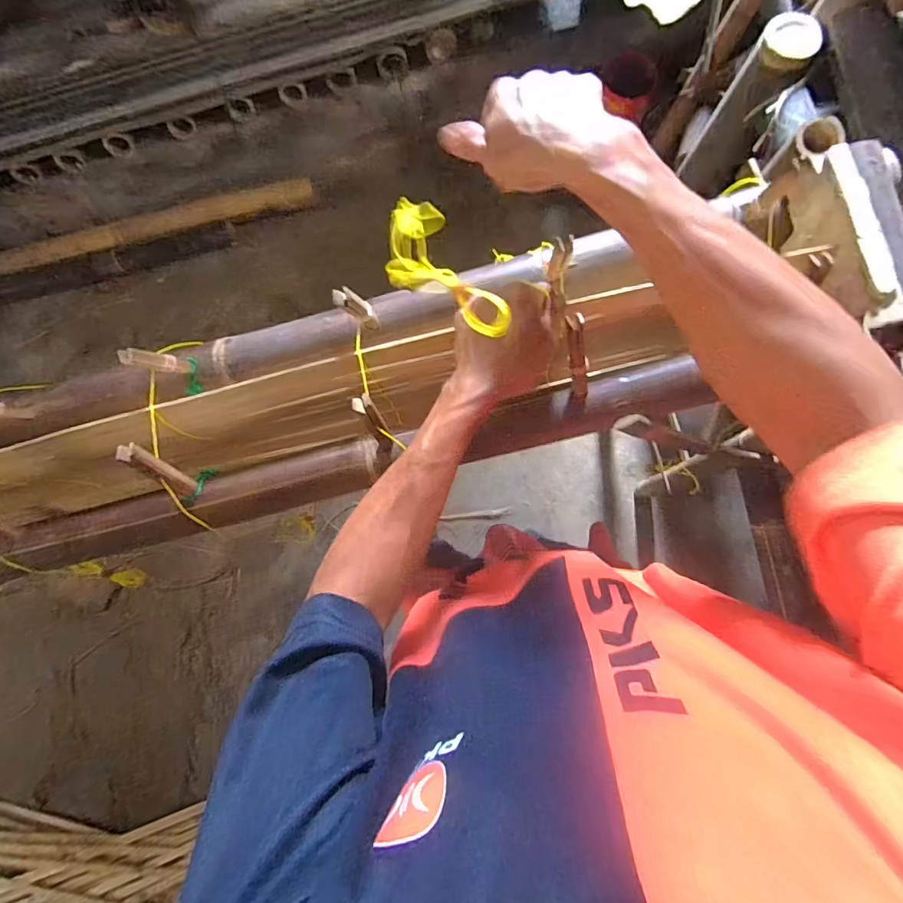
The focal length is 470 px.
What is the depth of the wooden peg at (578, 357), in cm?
38.5
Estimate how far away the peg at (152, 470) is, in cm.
40.4
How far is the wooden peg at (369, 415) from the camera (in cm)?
38.7
